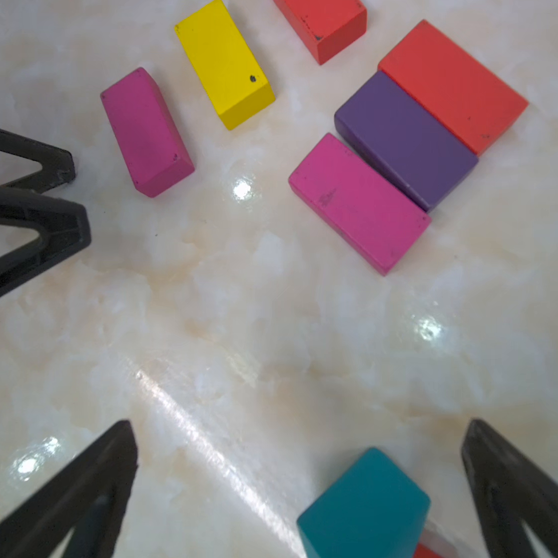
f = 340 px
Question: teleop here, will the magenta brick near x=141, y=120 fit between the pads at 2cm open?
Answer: No.

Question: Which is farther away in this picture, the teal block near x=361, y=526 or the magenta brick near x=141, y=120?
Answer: magenta brick

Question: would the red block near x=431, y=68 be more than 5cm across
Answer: No.

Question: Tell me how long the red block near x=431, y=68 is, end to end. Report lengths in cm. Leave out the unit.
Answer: 6.0

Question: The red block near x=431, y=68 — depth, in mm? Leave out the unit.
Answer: 151

